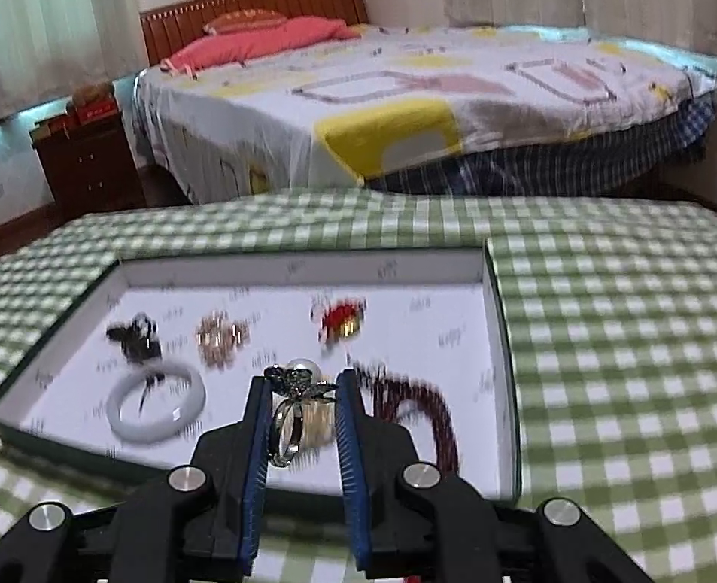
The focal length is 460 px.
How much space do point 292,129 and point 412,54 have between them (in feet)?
2.537

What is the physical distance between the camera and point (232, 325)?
1.121ft

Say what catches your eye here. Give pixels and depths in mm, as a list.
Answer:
- wooden headboard (252, 0): 2208 mm

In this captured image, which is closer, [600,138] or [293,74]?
[600,138]

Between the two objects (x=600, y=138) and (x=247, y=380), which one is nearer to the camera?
(x=247, y=380)

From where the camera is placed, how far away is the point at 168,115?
4.543ft

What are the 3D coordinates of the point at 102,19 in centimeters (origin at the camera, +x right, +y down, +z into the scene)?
(-126.4, -139.6, 178.6)

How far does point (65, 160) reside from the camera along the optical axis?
1.778 metres

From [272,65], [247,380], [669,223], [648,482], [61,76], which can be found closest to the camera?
[648,482]

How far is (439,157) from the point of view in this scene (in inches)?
25.04

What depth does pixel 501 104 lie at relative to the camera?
2.224 ft

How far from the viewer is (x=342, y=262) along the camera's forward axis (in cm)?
36.2

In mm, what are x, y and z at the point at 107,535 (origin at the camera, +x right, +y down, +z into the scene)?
(-41, 43, 62)

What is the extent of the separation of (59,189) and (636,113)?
228.4cm

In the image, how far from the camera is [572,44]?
1295 millimetres

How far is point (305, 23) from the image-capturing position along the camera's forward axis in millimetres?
2031

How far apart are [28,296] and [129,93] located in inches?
82.58

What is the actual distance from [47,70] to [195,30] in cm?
83.5
